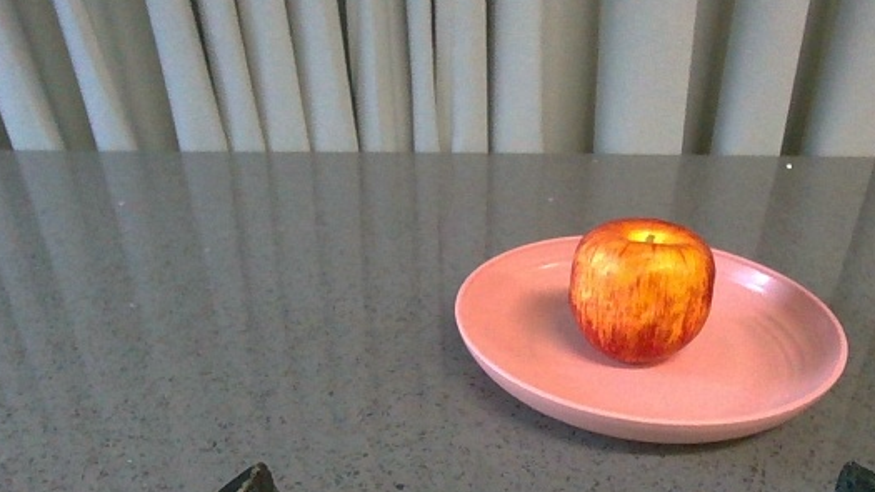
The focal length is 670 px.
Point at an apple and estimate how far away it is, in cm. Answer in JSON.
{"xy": [642, 272], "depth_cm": 30.2}
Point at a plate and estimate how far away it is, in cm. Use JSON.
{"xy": [769, 352], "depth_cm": 34.5}
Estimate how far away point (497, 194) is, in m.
0.603
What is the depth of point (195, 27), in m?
0.652
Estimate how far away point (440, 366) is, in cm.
34.8
